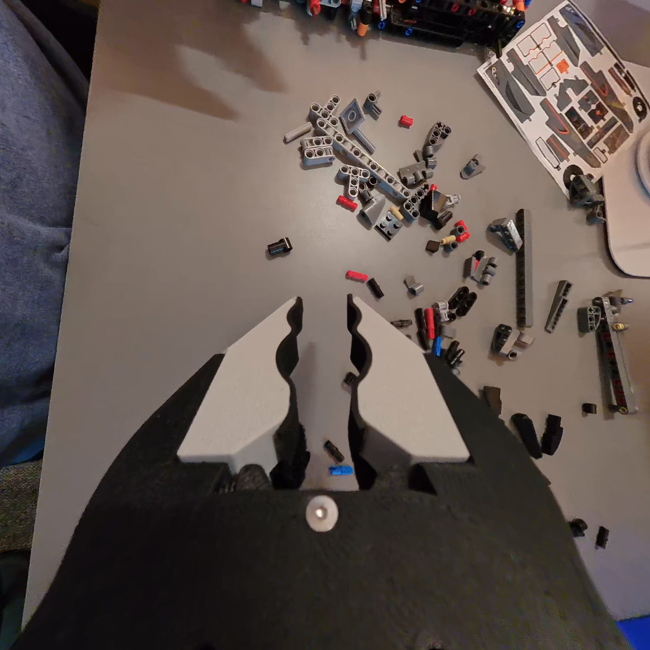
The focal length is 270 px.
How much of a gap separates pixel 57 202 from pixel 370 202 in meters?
0.193

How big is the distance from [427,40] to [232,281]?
267mm

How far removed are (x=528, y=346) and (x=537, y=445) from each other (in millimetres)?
78

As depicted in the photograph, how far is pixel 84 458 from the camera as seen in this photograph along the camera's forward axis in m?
0.156

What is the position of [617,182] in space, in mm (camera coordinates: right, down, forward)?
(287, -139, 267)

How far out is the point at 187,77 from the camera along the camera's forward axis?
18.7 cm

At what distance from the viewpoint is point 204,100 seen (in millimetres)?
188

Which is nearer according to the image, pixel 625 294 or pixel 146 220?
pixel 146 220

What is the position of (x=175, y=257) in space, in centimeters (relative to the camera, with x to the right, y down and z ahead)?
(-9.7, -4.4, 17.6)

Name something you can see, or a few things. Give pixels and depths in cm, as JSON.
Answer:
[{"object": "lone black pin", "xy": [279, 245], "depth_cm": 18.5}, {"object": "long light grey beam", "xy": [359, 154], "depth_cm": 20.3}, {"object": "sticker sheet", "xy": [569, 105], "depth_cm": 26.3}]

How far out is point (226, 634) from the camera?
37mm

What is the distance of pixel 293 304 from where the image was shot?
0.398 feet

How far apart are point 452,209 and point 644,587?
36.7 cm

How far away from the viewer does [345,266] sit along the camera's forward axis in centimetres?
20.2

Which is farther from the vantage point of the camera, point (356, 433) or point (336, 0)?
point (336, 0)

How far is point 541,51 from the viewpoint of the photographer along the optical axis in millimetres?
259

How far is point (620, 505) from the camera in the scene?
23.9 cm

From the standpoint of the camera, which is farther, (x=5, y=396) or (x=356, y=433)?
(x=5, y=396)
